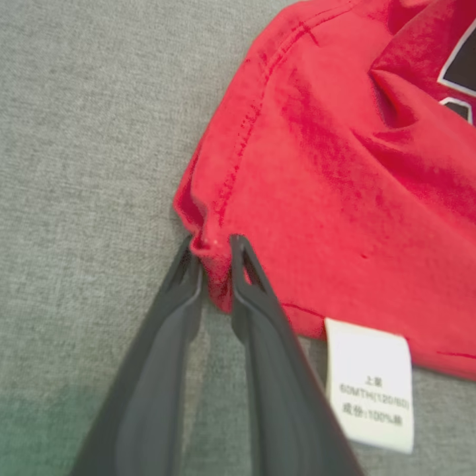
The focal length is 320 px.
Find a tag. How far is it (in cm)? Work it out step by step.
Pixel: (371, 384)
Endpoints: (368, 328), (370, 445)
Size in pixels = √((370 - 368)² + (445 - 328)²) = 117 px
True size ≈ 3.3 cm
Depth = focal length × true size / size in pixels = 320 × 3.3 / 117 = 9.0 cm
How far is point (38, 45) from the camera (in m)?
0.126
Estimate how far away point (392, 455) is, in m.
0.093
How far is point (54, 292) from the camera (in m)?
0.088
